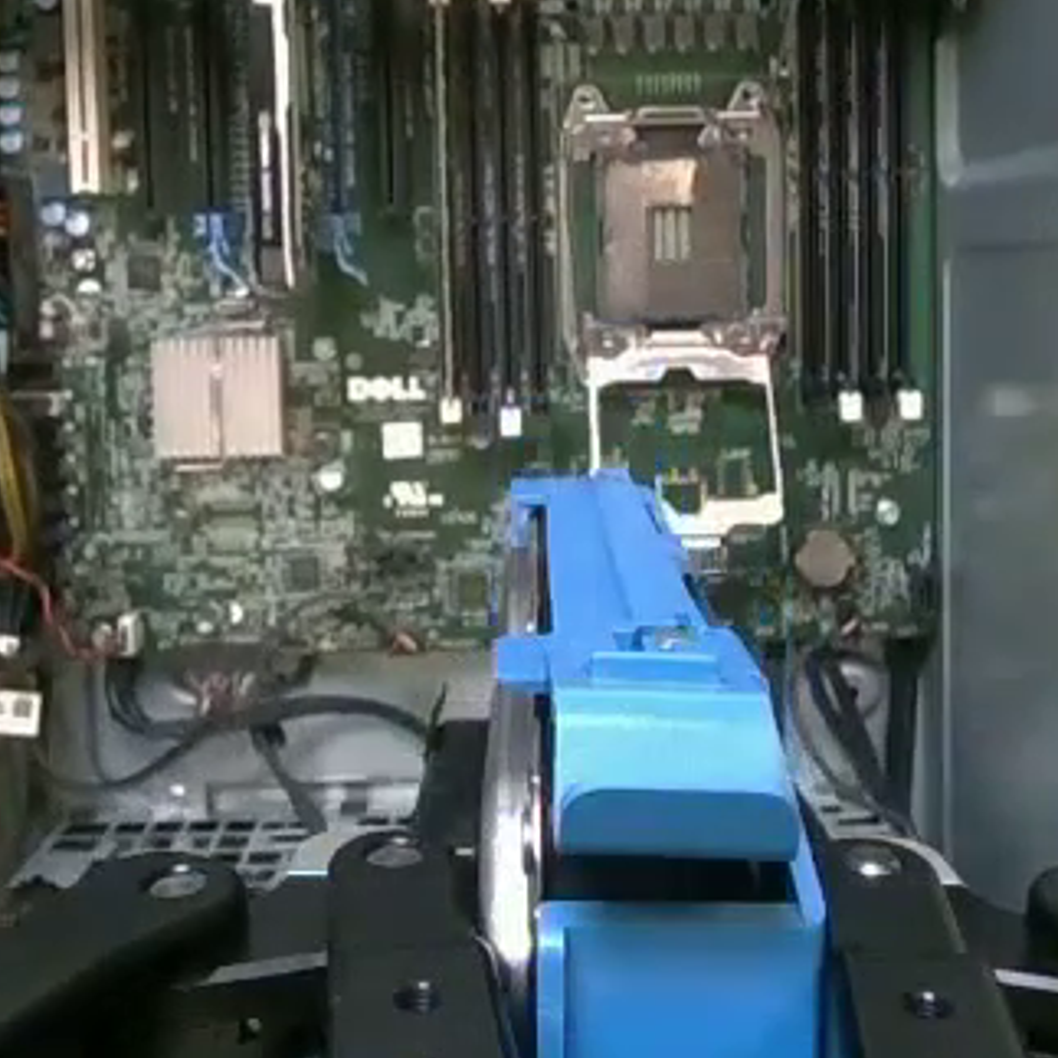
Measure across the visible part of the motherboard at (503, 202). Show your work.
Real span ~ 30.5 cm
Edge pixels: (38, 220), (929, 186)
Span in the image = sqrt((929 - 38)**2 + (220 - 186)**2) = 892 px
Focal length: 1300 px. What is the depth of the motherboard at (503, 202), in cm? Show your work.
Distance from the camera = focal length * real span / span in the image = 1300 * 30.5 / 892 = 44.5 cm
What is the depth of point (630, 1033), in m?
0.098
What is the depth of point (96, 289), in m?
0.450
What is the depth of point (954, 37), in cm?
43.8
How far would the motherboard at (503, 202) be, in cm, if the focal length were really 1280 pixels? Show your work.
Distance from the camera = focal length * real span / span in the image = 1280 * 30.5 / 892 = 43.8 cm
